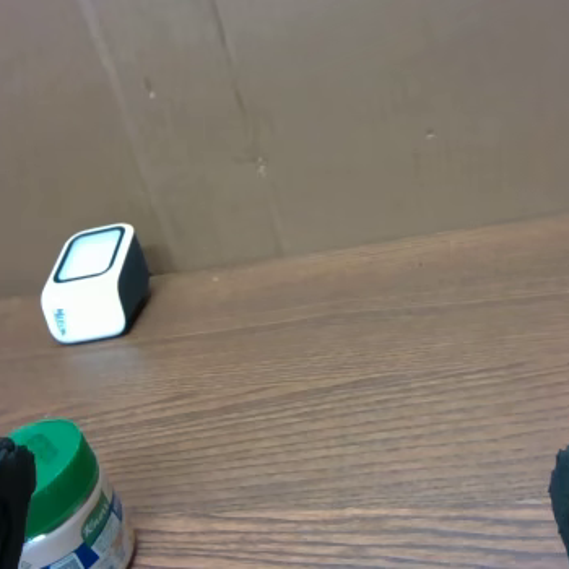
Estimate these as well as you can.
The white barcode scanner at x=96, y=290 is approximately 118mm in width.
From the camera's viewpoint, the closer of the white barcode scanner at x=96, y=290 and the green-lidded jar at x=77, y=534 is the green-lidded jar.
